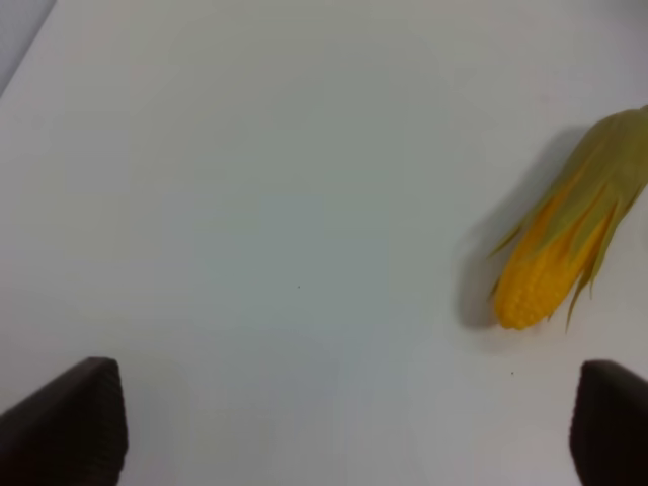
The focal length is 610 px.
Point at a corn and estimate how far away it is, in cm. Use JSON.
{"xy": [558, 254], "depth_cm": 35.2}
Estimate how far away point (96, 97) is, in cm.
46.9
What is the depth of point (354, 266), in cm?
40.5
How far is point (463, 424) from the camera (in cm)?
35.6
